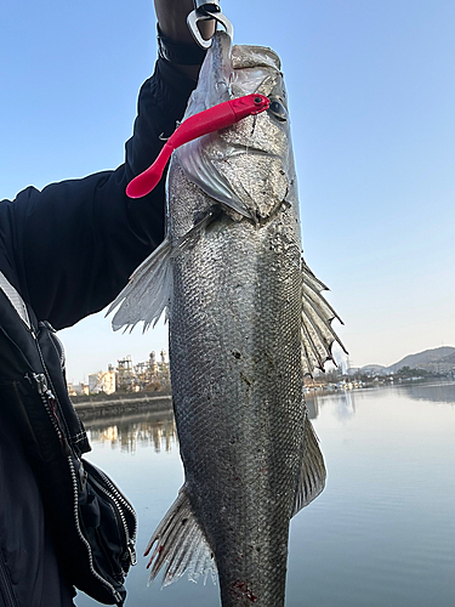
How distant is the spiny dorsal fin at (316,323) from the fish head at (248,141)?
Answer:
The segment joining the fish head at (248,141) and the spiny dorsal fin at (316,323) has a length of 0.181 metres.
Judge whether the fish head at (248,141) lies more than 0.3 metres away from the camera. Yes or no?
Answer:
Yes.
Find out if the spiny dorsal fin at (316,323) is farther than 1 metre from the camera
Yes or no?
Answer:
No.
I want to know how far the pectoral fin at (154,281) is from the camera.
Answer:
From the lens, the pectoral fin at (154,281) is about 0.503 metres away.
